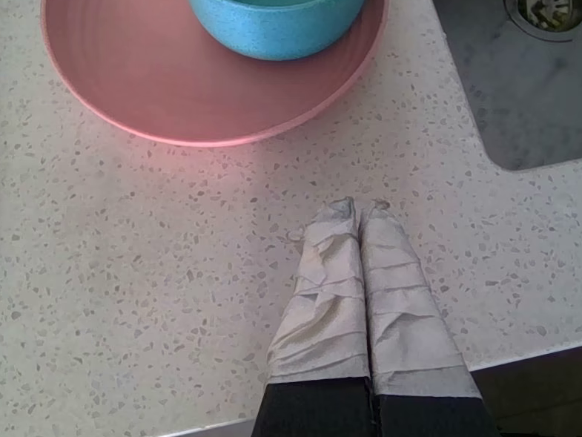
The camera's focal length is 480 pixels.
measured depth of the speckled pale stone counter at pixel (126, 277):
268mm
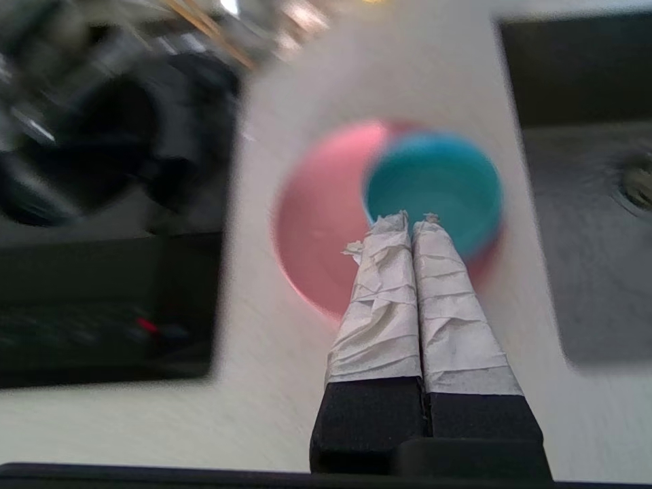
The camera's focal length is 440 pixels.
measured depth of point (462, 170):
383mm
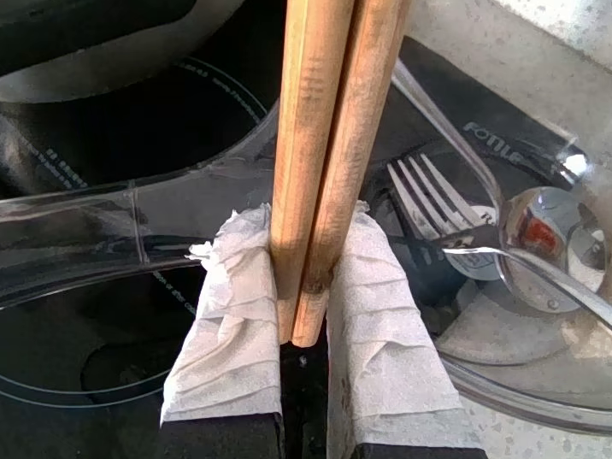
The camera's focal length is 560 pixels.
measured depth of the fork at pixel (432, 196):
254mm
